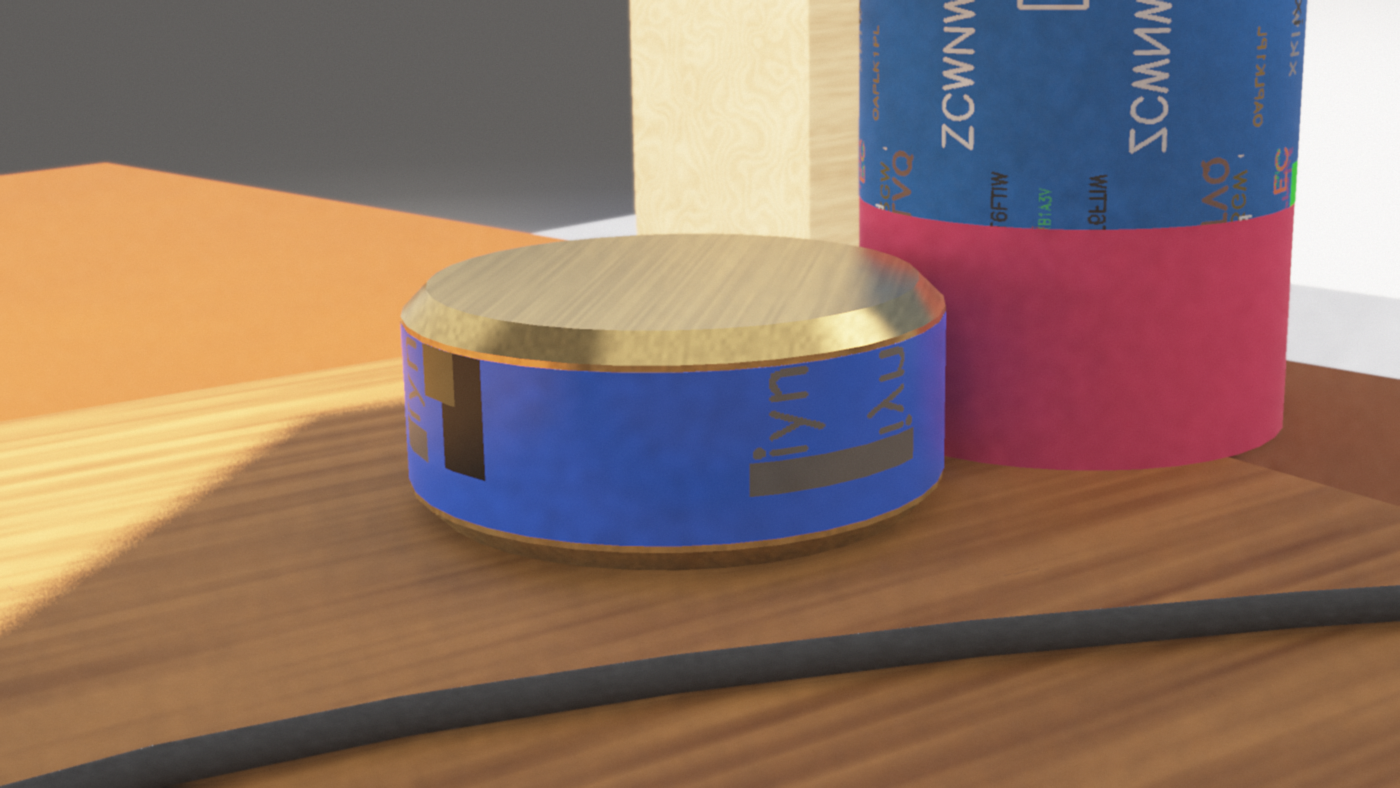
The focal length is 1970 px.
The distance between the lens and the can seen at [674, 398] is 270 millimeters.
The point at [1031, 66] and the point at [559, 675] differ in depth, and the closer of them is the point at [559, 675].
The estimated depth of the point at [201, 766] from the camera is 215 millimeters.
Taking depth into account, the can seen at [674, 398] and the point at [201, 766] are 85 millimeters apart.
In this image, the depth of the point at [809, 341] is roughly 275 millimeters.
